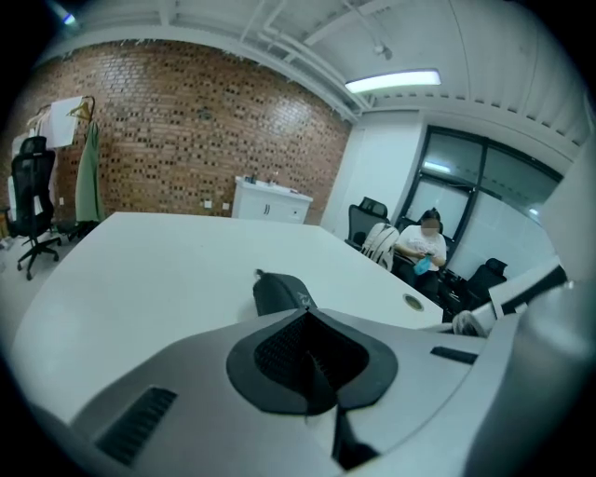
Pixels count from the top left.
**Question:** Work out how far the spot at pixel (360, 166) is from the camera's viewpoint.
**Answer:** Looks like 215.4 centimetres.

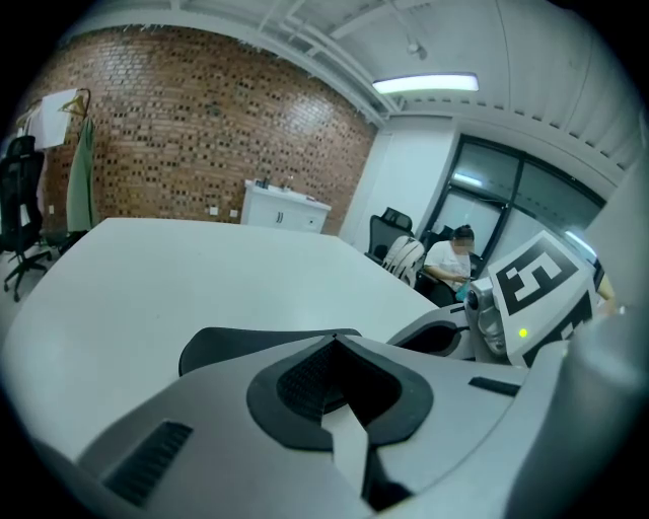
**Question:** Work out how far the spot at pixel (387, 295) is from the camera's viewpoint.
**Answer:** Looks like 34.6 centimetres.

